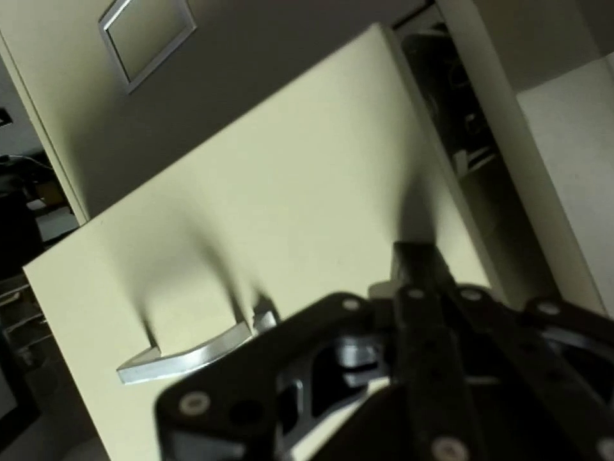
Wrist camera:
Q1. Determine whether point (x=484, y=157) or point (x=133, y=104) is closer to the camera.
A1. point (x=484, y=157)

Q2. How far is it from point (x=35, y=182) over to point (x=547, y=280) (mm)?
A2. 3377 mm

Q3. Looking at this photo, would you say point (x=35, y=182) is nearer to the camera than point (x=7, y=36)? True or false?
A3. false

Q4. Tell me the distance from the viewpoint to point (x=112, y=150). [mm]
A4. 374 mm

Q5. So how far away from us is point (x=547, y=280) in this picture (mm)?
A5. 201 mm

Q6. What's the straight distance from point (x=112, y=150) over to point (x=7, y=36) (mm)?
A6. 173 mm

